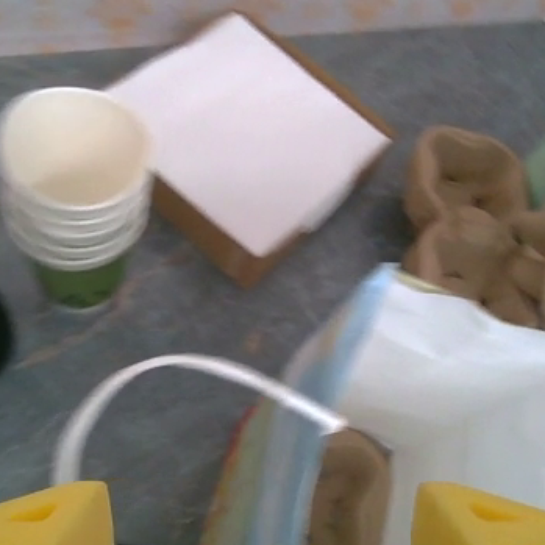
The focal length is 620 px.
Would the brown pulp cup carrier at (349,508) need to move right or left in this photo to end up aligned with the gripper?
left
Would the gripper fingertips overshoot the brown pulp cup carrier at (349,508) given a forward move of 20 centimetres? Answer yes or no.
No
